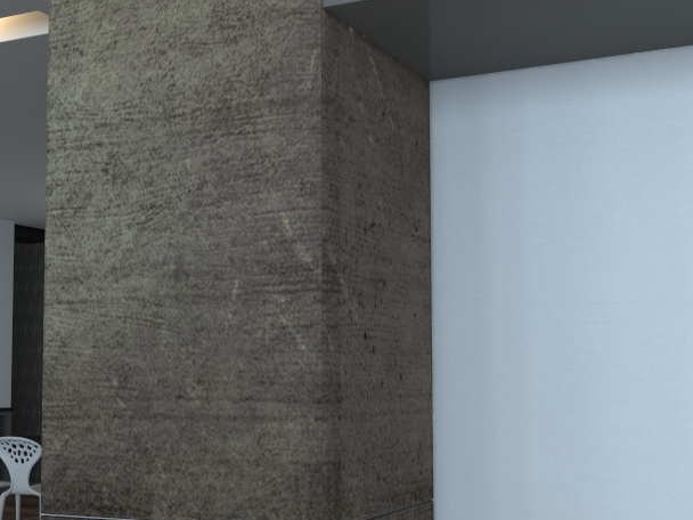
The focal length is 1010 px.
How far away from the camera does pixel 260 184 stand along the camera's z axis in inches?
58.2

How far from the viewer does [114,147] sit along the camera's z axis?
161 centimetres

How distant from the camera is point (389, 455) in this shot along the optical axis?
158 cm

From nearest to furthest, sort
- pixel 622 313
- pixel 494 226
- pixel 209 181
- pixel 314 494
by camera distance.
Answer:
pixel 314 494
pixel 209 181
pixel 622 313
pixel 494 226

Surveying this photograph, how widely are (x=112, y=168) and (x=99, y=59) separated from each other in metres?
0.18

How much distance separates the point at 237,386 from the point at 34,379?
1146 cm

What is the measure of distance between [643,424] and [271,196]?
691 millimetres

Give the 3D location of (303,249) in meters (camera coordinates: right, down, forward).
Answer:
(-0.06, -0.01, 1.44)

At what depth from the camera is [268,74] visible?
149 cm

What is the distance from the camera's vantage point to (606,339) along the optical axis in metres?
1.63

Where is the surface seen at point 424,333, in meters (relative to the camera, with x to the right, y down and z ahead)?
(0.13, 0.13, 1.74)

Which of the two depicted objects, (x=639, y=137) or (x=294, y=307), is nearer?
(x=294, y=307)

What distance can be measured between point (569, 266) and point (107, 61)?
2.67 ft

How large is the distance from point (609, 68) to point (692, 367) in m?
0.51

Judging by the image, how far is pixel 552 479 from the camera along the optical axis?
164cm

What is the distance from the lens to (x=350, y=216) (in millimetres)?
1506

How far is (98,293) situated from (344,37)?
55 centimetres

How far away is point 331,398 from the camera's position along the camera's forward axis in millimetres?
1417

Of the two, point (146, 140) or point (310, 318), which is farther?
point (146, 140)

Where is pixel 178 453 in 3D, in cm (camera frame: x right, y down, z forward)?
(-25, 29, 150)

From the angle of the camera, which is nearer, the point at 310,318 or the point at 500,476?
the point at 310,318

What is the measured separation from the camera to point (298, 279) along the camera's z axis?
1434 millimetres

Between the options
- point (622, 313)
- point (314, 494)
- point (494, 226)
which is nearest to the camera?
point (314, 494)
